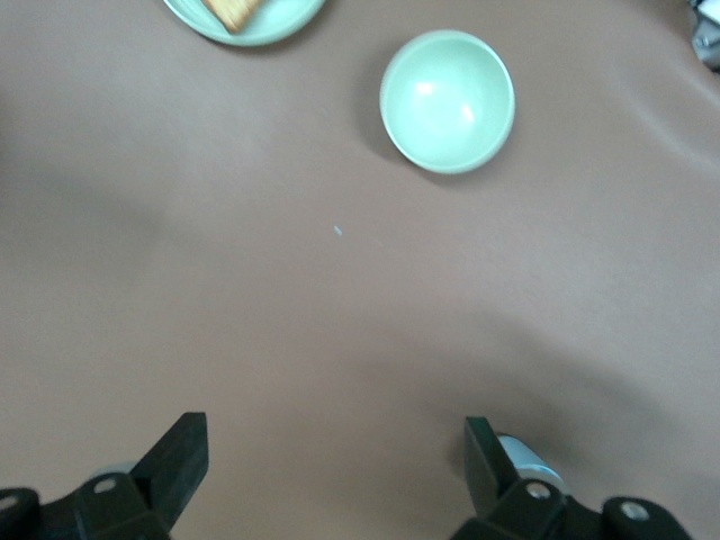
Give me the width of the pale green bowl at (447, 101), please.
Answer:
137 millimeters
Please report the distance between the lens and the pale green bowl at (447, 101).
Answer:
477 millimeters
